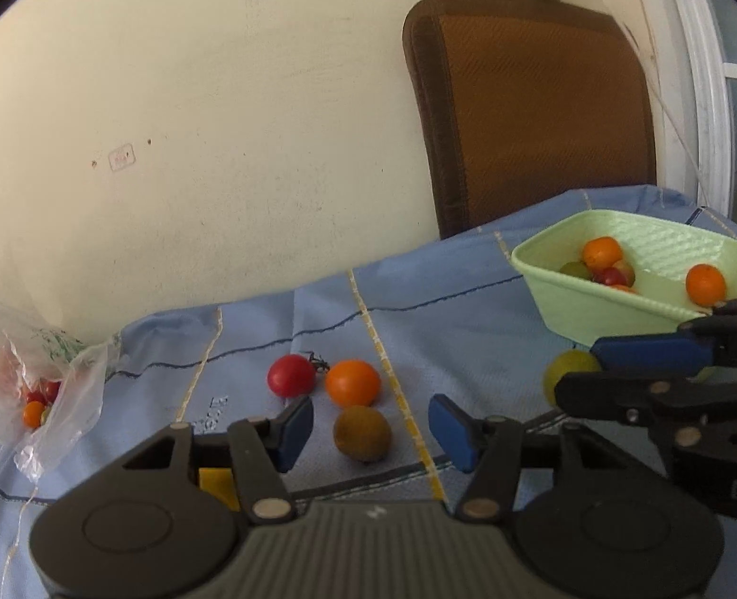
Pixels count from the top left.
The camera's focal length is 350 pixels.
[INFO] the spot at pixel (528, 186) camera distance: 375 millimetres
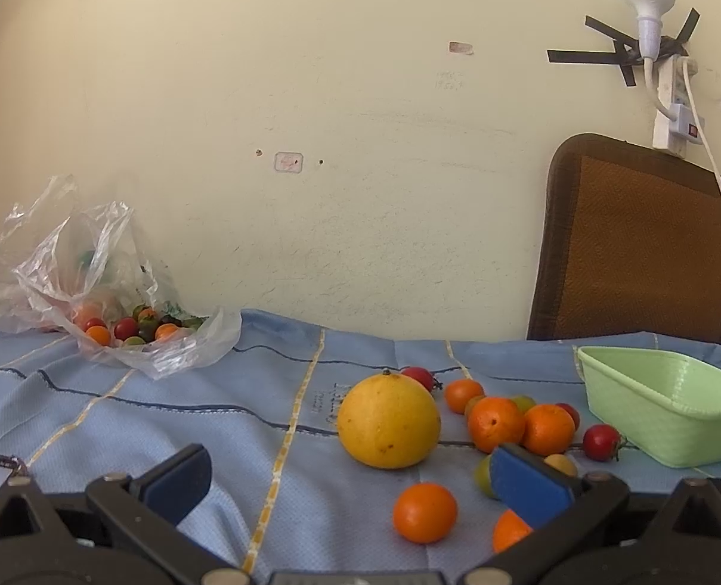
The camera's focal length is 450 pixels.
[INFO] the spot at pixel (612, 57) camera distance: 497 millimetres
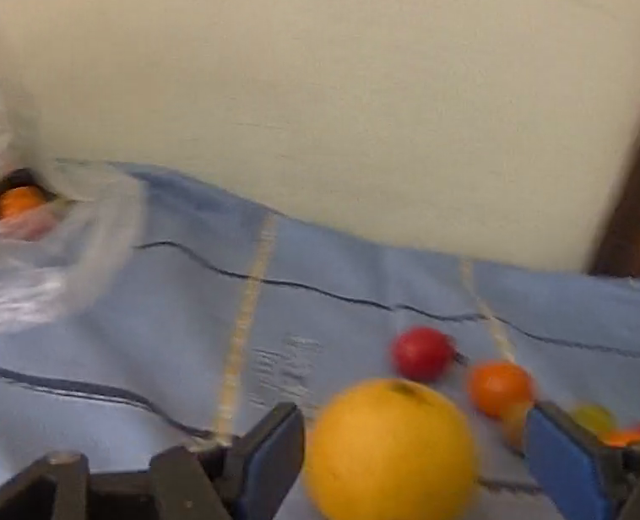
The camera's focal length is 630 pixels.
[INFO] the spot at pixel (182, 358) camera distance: 297 millimetres
